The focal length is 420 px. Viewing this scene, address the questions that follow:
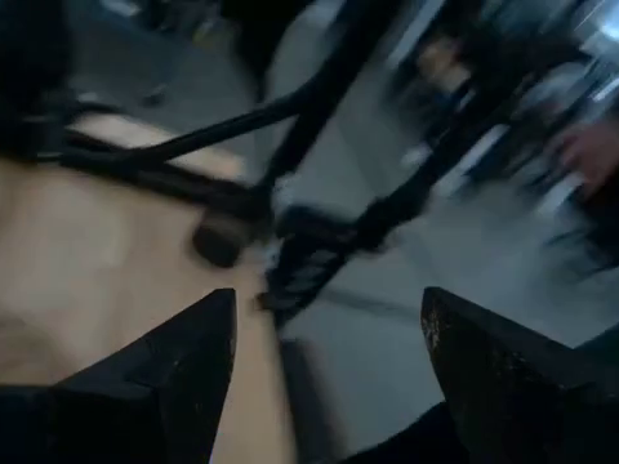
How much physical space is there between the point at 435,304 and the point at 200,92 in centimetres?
322.3

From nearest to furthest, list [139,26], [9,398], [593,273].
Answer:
[9,398] → [139,26] → [593,273]

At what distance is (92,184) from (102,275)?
0.539 ft

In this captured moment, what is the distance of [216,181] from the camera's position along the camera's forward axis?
71.7 centimetres

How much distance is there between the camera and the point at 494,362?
0.075 m

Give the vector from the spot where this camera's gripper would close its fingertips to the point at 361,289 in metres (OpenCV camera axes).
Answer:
(0.305, 0.326, 2.412)

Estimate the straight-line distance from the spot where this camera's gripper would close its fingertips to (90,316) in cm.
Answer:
40.7

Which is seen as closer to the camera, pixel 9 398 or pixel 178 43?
pixel 9 398

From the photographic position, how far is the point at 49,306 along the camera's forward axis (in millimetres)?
415

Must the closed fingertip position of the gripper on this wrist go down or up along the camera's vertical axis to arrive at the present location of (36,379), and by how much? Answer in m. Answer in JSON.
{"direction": "down", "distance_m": 0.109}

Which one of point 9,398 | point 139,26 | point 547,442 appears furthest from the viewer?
point 139,26

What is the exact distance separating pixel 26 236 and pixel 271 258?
326 millimetres

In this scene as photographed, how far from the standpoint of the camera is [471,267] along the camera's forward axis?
10.957 ft

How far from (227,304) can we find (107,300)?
423mm

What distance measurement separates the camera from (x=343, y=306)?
230.4cm

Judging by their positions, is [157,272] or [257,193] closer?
[157,272]

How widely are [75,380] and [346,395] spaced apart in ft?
6.375

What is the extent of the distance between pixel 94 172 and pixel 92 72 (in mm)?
2245

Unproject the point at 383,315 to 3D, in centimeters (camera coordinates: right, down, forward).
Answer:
(43.2, 48.8, 245.5)

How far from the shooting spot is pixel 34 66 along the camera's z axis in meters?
0.474

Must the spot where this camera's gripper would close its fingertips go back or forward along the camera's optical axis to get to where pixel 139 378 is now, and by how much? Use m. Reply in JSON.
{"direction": "back", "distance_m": 0.050}

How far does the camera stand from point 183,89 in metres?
2.907

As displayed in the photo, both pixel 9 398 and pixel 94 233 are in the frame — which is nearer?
pixel 9 398

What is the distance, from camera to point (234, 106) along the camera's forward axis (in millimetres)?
3175

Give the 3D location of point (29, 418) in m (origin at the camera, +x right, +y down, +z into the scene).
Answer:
(-0.024, 0.016, 0.034)

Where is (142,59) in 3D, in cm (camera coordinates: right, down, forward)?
(-117.8, -121.2, 290.2)

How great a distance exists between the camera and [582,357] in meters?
0.069
